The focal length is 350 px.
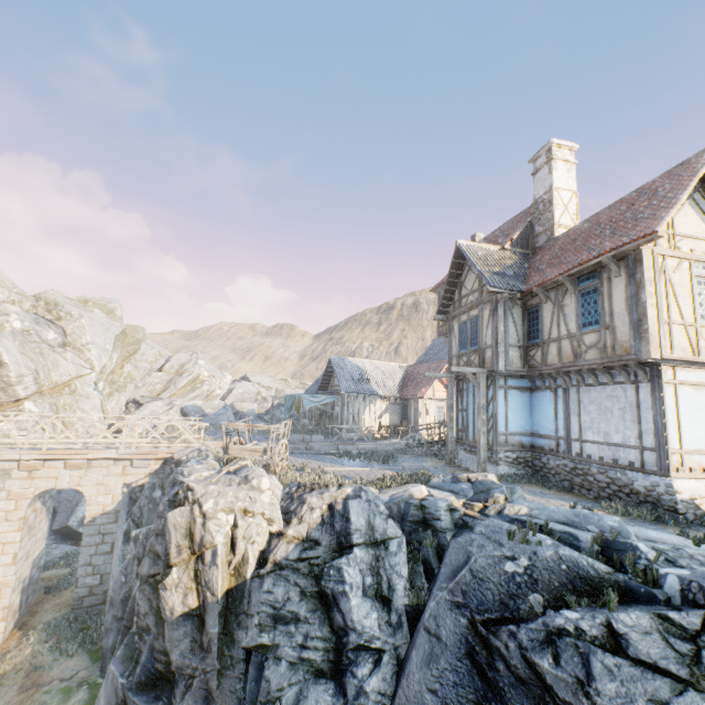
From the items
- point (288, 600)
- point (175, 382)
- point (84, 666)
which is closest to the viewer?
point (288, 600)

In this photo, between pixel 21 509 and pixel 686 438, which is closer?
pixel 686 438

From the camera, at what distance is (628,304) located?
9641 mm

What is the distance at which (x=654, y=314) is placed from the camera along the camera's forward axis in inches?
366

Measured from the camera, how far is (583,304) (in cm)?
1115

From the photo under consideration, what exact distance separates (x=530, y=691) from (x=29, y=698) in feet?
46.0

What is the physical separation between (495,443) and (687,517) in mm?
5625

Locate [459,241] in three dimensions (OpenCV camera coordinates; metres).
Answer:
(4.86, -5.01, 15.96)

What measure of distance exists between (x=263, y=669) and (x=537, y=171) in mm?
20582

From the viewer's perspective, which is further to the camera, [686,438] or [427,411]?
[427,411]

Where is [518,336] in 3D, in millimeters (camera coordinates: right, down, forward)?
(6390, -616, 13586)

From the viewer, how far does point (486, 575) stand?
6129 mm

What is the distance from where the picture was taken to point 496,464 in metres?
13.2

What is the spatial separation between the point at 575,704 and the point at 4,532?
17712 millimetres

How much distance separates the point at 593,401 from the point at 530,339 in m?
3.13

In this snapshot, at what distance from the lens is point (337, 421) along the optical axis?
90.8 feet

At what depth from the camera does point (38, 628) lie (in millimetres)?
12195

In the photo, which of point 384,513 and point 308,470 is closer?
point 384,513

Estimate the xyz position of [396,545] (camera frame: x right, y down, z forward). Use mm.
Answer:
(948, 4214, 7684)

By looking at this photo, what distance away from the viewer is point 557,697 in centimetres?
466

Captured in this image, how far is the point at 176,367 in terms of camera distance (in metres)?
36.6

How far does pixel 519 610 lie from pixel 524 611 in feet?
0.26

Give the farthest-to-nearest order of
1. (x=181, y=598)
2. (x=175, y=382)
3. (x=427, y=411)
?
(x=175, y=382)
(x=427, y=411)
(x=181, y=598)
